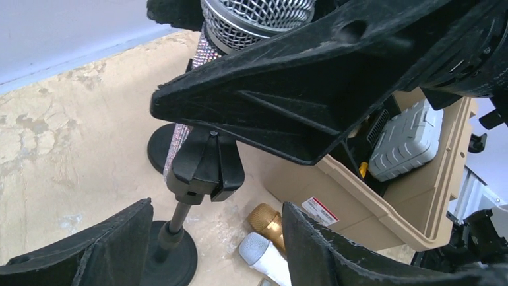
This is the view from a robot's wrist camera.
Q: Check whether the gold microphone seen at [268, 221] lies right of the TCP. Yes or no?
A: yes
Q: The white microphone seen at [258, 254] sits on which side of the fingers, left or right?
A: right
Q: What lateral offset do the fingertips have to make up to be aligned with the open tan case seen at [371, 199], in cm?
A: right 19 centimeters
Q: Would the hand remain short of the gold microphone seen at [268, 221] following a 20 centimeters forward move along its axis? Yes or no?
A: no
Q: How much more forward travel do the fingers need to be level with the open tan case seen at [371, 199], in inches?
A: 5 inches
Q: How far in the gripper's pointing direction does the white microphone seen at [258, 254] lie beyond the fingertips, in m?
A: 0.09 meters
